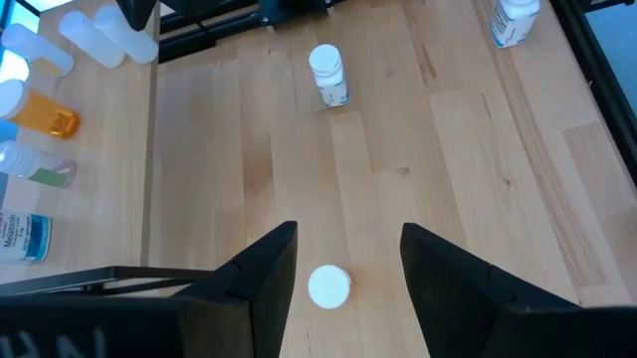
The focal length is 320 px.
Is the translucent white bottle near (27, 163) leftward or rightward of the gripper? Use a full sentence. To grasp the translucent white bottle near (27, 163), the jaws have to slide left.
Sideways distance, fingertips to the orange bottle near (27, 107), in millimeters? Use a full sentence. I need to move sideways to line up with the orange bottle near (27, 107), and the move is 321 millimeters to the left.
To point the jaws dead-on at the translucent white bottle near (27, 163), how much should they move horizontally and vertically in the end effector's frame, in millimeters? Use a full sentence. The in-plane displacement from the gripper axis to the translucent white bottle near (27, 163) amounts to 309 millimeters to the left and 37 millimeters down.
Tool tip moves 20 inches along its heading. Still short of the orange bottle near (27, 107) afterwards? No
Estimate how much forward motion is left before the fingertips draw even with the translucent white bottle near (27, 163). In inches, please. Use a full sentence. The forward distance from the fingertips along the tool axis to the translucent white bottle near (27, 163) is 8.4 inches.
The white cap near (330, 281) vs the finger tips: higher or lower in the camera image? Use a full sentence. In the camera image, the white cap near (330, 281) appears lower than the finger tips.
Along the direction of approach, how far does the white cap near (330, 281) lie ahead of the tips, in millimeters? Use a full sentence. The axial distance from the jaws to the white cap near (330, 281) is 190 millimeters.
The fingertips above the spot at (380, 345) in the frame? Yes.
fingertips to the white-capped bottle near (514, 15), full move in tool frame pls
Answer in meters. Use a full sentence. In the end effector's own frame, reaching the white-capped bottle near (514, 15) takes a move of 0.224 meters to the right, 0.114 meters up and 0.340 meters forward.
